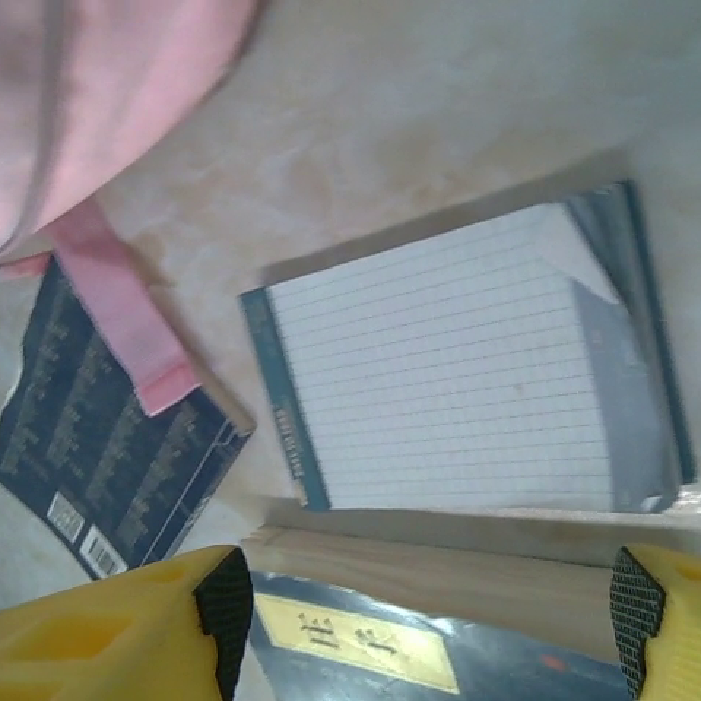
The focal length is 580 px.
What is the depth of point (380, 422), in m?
0.21
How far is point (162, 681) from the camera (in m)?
0.07
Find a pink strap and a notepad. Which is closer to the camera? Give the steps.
Pink strap: pixel (121, 307), depth: about 26.1 cm
Notepad: pixel (457, 365), depth: about 19.0 cm
Comparison: 19.0 < 26.1
Closer to the camera: notepad
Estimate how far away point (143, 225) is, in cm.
25.9
